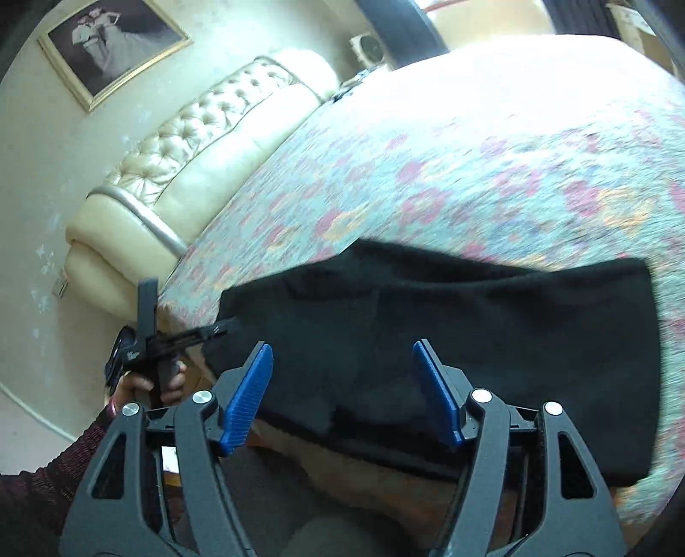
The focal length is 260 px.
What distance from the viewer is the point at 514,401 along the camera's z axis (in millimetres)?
149

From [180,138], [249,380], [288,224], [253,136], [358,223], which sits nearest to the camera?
[249,380]

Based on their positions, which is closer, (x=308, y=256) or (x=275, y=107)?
(x=308, y=256)

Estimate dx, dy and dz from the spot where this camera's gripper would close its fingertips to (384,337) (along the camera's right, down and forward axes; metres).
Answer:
(0.038, 0.025, 0.122)

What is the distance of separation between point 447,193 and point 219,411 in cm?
37.5

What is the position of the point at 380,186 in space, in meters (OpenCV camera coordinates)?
(0.066, -0.159, 0.467)

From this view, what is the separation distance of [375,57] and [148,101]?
2.20 metres

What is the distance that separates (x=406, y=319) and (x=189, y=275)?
85.5cm

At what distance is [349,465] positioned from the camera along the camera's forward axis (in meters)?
0.20

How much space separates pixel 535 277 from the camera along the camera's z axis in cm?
18.8

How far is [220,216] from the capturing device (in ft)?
3.55

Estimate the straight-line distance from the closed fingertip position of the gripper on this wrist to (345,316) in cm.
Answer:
16.6

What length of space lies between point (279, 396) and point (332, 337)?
0.309ft

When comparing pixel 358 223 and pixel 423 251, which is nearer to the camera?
pixel 423 251

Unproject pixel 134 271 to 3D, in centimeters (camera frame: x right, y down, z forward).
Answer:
(-89.9, -0.7, 88.3)

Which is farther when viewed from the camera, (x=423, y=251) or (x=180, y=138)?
(x=180, y=138)

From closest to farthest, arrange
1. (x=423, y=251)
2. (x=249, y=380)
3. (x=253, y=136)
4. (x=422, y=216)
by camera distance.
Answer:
(x=249, y=380), (x=423, y=251), (x=422, y=216), (x=253, y=136)

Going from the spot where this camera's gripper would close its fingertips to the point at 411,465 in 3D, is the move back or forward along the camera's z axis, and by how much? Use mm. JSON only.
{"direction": "forward", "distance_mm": 35}

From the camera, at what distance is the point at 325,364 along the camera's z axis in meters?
0.27

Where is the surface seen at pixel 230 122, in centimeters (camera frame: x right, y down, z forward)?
(-61.2, -81.7, 118.3)

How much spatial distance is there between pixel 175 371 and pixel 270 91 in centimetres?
164.9

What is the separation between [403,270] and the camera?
285 mm

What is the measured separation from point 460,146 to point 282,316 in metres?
0.41

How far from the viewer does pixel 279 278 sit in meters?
0.40

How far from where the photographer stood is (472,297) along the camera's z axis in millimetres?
215

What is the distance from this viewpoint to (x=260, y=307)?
1.296 ft

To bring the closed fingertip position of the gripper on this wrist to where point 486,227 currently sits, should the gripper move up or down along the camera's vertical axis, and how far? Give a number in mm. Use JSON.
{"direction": "up", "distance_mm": 90}
